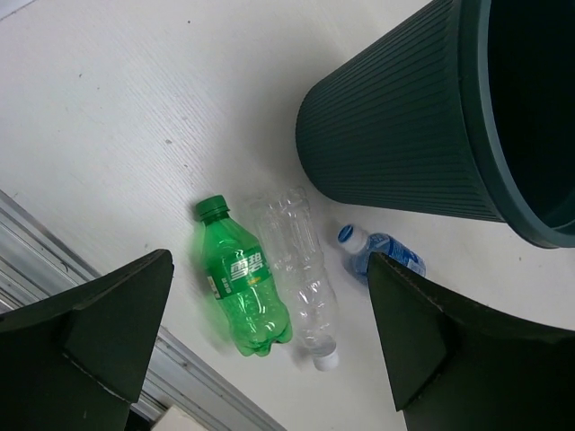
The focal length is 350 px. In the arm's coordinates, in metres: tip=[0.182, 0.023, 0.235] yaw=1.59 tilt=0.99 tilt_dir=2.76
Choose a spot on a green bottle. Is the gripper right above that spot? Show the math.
Green bottle: at (240, 278)
Spot straight below the gripper: (160, 234)
Offset right in the image ~ 0.061 m
Offset up in the image ~ -0.040 m
Image right, in the arm's axes = (cos(yaw), sin(yaw)) = (cos(1.59), sin(1.59)) = (-0.019, 1.000)
Image up, in the arm's axes = (-sin(yaw), cos(yaw)) = (-1.000, -0.019)
Move = offset right * image right + offset up * image up = 0.061 * (-0.019, 1.000) + (-0.040) * (-1.000, -0.019) = (0.039, 0.062) m
Target = tip + move = (0.182, 0.023) + (0.039, 0.062) = (0.221, 0.085) m
Distance to move = sqrt(0.039**2 + 0.062**2) = 0.073 m
Lined up (within 0.02 m)? 0.073 >= 0.02, so no
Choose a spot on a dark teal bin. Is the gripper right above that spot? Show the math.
Dark teal bin: at (447, 120)
Spot straight below the gripper: (160, 234)
Offset right in the image ~ 0.125 m
Offset up in the image ~ 0.076 m
Image right, in the arm's axes = (cos(yaw), sin(yaw)) = (cos(1.59), sin(1.59)) = (-0.019, 1.000)
Image up, in the arm's axes = (-sin(yaw), cos(yaw)) = (-1.000, -0.019)
Move = offset right * image right + offset up * image up = 0.125 * (-0.019, 1.000) + 0.076 * (-1.000, -0.019) = (-0.078, 0.124) m
Target = tip + move = (0.182, 0.023) + (-0.078, 0.124) = (0.104, 0.147) m
Distance to move = sqrt((-0.078)**2 + 0.124**2) = 0.146 m
Lined up (within 0.02 m)? 0.146 >= 0.02, so no
